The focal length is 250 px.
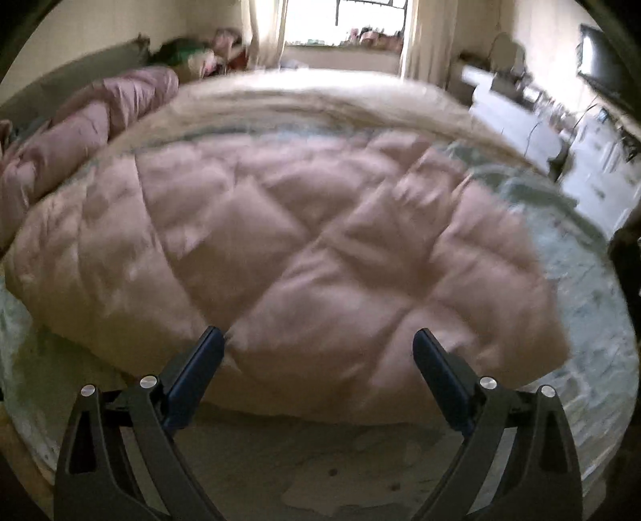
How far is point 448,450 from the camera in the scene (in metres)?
0.126

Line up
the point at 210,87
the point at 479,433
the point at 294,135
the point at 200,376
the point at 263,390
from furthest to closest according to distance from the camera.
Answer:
the point at 210,87 > the point at 294,135 > the point at 263,390 > the point at 200,376 > the point at 479,433

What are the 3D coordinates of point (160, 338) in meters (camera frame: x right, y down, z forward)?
(-0.088, 0.042, 0.112)

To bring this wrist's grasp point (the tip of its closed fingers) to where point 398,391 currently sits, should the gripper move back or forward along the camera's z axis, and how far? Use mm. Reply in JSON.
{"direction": "back", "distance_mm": 24}

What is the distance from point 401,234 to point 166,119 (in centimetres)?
94.2

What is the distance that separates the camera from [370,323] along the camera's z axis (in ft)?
0.397

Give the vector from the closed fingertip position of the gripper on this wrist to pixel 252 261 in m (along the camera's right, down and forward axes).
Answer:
(-0.037, -0.038, 0.000)

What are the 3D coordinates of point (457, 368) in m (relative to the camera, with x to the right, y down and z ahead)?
(0.051, 0.039, 0.074)

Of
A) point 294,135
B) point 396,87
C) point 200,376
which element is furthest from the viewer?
point 396,87

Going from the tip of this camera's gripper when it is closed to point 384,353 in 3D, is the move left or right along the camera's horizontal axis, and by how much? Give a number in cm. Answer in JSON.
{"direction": "right", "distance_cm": 3.2}

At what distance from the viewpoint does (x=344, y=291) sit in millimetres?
126

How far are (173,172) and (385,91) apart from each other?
3.106 feet

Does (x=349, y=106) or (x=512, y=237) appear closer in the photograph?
(x=512, y=237)

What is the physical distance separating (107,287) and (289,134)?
1.485ft

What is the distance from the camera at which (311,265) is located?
0.130 m

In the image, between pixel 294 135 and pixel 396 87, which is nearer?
pixel 294 135

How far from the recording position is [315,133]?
463 mm

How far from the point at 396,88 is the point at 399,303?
3.780 ft

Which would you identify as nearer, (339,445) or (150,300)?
(150,300)

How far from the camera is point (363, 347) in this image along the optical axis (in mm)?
115

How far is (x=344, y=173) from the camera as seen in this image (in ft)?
0.567

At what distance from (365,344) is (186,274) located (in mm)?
103

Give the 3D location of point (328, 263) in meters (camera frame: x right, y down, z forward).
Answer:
(0.005, 0.000, 0.132)

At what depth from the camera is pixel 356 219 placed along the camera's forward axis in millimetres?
148

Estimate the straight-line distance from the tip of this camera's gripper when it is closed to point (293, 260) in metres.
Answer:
0.041

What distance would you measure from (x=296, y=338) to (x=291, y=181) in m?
0.103

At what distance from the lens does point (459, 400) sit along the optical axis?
63 millimetres
